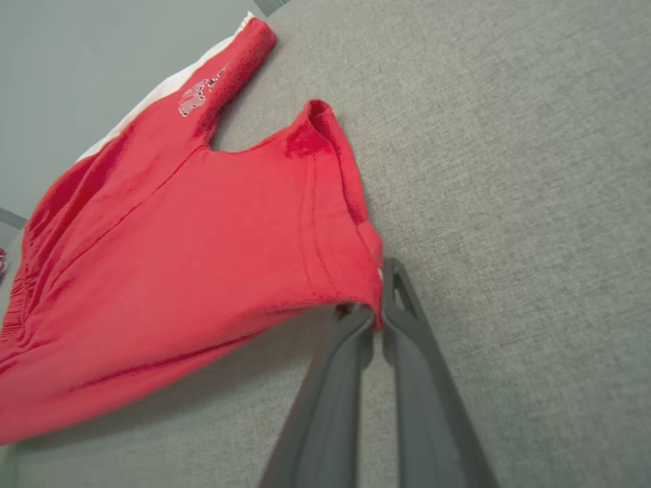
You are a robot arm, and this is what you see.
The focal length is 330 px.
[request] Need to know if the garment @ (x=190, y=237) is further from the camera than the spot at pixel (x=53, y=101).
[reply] No
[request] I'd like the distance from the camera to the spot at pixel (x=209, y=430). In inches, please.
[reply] 6.1 inches
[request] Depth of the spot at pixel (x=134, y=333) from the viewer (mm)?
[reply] 180 millimetres
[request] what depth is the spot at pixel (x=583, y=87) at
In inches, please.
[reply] 4.4 inches
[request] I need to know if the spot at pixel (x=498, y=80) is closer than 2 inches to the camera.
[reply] No
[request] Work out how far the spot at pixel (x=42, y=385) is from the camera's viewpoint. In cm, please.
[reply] 20.7 centimetres
